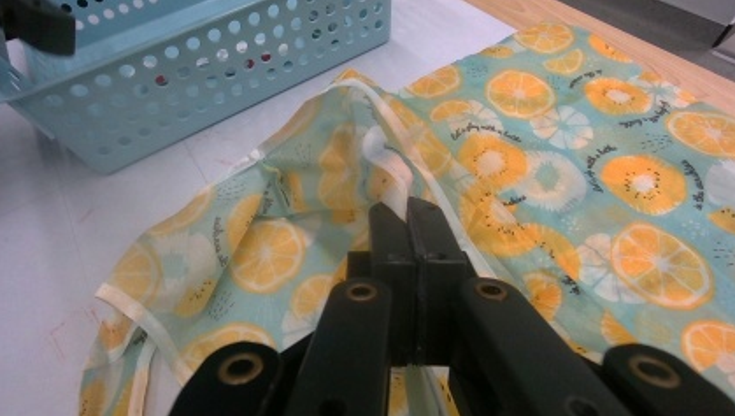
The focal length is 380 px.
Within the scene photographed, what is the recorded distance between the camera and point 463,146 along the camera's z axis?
26.6cm

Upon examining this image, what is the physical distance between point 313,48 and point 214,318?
0.21 metres

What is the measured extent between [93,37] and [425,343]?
1.515 ft

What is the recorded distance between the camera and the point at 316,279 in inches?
8.86

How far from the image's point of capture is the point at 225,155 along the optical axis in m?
0.29

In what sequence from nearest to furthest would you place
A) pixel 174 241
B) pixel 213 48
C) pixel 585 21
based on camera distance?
1. pixel 174 241
2. pixel 213 48
3. pixel 585 21

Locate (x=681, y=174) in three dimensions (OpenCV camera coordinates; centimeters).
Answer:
(20.1, -2.1, 24.2)

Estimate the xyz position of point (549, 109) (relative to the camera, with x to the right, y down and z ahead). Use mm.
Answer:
(136, -73, 284)

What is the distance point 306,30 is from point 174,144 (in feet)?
0.44

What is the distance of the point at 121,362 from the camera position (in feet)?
0.68

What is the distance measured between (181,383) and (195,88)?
0.20 metres

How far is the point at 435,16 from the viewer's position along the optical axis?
366 mm

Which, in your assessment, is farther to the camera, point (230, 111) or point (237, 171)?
point (230, 111)

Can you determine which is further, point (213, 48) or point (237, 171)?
point (213, 48)

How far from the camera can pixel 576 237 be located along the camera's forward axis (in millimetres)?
226

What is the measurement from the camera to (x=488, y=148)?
26.3cm

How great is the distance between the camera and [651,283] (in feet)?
0.68

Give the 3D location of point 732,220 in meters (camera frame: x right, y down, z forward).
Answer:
(0.215, 0.007, 0.223)

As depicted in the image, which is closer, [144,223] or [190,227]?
[190,227]

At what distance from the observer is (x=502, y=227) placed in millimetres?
234

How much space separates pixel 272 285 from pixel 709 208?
266mm

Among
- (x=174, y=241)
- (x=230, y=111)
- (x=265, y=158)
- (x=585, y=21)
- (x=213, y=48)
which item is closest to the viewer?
(x=174, y=241)

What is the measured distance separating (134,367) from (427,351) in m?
0.19
